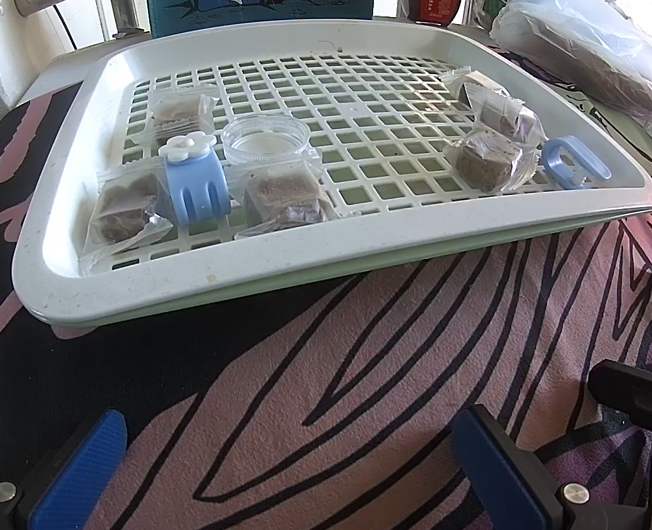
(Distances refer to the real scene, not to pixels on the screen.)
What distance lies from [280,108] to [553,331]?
183mm

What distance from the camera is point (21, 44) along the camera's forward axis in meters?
0.308

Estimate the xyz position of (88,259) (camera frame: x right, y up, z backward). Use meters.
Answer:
(-0.083, 0.003, -0.119)

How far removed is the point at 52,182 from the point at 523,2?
0.552m

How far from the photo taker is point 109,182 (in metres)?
0.134

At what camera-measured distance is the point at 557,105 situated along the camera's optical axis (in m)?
0.224

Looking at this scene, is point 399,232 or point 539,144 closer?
point 399,232

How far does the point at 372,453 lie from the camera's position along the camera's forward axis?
0.105 m

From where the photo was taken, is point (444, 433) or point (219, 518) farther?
point (444, 433)

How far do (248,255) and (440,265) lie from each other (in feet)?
0.285

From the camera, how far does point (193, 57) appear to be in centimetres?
25.5

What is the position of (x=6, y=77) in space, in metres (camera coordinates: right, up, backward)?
(-0.338, 0.218, -0.280)

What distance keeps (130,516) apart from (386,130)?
208 millimetres

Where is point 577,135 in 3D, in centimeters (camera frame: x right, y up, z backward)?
(17.1, 9.0, -21.3)

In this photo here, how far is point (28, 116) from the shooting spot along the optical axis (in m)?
0.235

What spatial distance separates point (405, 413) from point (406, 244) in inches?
2.06

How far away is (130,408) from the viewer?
106mm

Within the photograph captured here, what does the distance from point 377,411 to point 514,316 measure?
0.231ft

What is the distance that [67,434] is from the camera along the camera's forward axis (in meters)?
0.096

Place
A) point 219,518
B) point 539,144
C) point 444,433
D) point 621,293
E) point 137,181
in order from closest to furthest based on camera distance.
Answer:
1. point 219,518
2. point 444,433
3. point 137,181
4. point 621,293
5. point 539,144

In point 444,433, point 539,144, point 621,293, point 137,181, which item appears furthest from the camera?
point 539,144

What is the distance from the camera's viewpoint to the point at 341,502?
0.310ft

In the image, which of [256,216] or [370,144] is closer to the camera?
[256,216]
